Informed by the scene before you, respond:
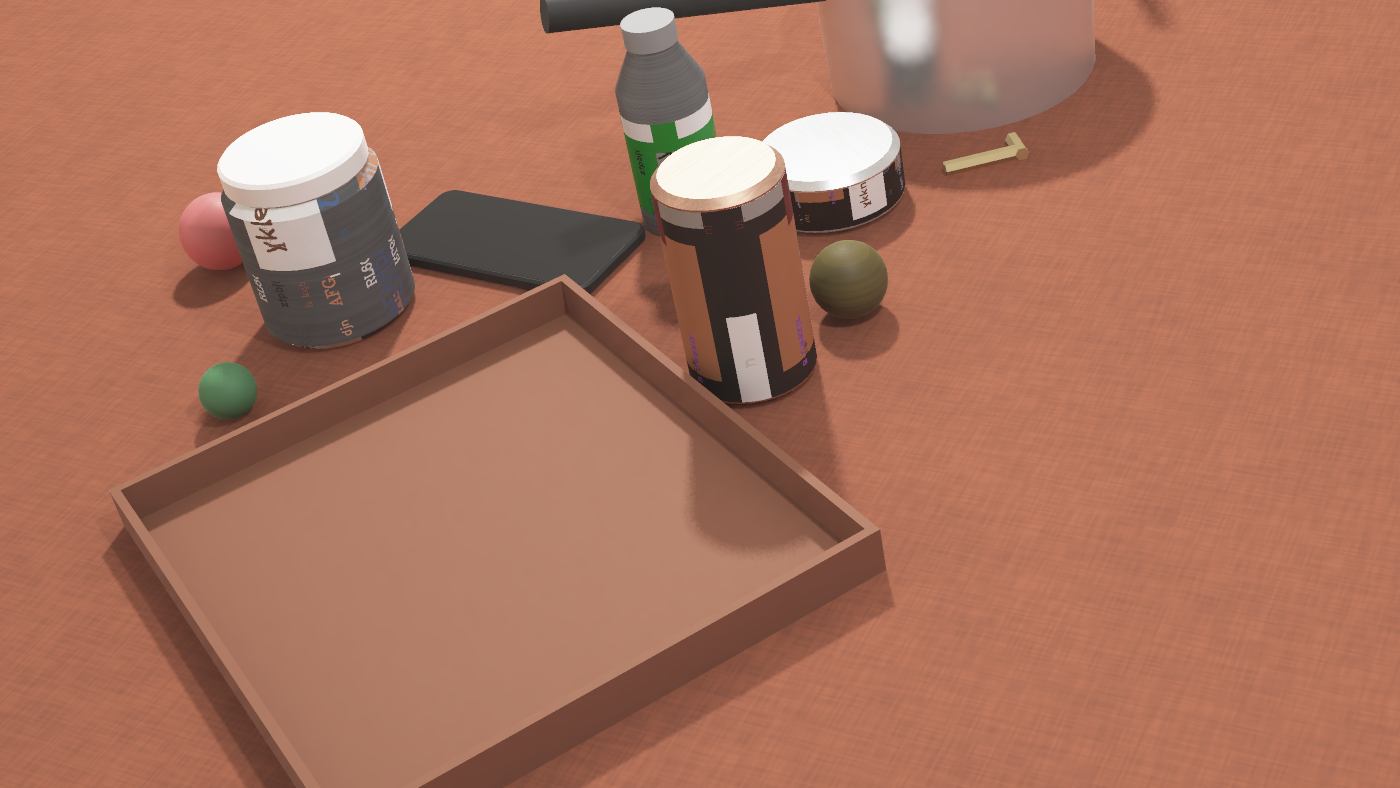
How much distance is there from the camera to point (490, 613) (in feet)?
3.009

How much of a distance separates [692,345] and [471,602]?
0.176m

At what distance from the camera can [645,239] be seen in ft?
3.816

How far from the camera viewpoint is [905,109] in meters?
1.201

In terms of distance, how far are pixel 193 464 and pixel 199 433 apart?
5.9cm

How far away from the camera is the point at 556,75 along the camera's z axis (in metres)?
1.353

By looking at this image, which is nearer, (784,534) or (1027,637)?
(1027,637)

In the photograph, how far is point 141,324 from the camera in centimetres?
118.2

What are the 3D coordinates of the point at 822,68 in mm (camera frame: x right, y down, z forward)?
(79, -209, 1296)

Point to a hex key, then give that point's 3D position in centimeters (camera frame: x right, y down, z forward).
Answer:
[988,157], at (16.6, -13.6, 116.0)

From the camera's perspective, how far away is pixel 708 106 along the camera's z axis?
1.129 metres

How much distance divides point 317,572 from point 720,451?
202mm

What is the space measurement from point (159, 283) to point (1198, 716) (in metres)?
0.698

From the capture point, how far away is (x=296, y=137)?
110.3cm

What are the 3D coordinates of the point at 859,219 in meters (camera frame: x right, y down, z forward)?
(0.089, -0.097, 1.126)

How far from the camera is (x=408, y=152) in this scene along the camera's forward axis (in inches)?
51.16

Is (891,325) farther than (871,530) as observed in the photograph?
Yes

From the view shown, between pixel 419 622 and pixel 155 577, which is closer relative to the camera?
pixel 419 622
